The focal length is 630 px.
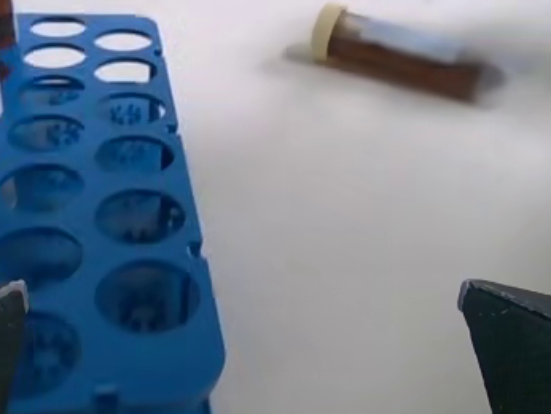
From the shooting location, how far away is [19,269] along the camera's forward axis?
174mm

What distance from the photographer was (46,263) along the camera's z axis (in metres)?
0.178

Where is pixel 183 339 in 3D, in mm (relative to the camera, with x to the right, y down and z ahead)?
(-22, 32, 149)

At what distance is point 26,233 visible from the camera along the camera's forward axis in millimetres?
175

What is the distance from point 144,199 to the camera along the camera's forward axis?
7.86 inches

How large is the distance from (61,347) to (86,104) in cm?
11.8

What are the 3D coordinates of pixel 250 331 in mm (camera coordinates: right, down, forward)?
(-8, 41, 204)

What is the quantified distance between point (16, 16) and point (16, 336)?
0.255m

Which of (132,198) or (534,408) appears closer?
(534,408)

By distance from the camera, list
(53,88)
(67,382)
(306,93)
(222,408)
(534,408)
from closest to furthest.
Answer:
(534,408), (67,382), (222,408), (53,88), (306,93)

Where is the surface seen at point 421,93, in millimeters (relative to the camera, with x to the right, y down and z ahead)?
(80, -63, 371)

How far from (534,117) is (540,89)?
0.130 feet

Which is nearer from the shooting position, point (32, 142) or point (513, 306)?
point (513, 306)

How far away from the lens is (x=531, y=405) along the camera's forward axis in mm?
86

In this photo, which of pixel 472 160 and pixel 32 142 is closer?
pixel 32 142

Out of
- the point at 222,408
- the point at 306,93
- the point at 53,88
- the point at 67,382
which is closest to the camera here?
the point at 67,382

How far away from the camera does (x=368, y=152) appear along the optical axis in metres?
0.309

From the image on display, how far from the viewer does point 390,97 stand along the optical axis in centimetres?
36.1

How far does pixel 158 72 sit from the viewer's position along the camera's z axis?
0.889ft

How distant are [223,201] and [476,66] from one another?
18.3cm

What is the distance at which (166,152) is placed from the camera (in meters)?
0.224

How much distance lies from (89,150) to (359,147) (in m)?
0.143

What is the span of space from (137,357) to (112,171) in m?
0.089
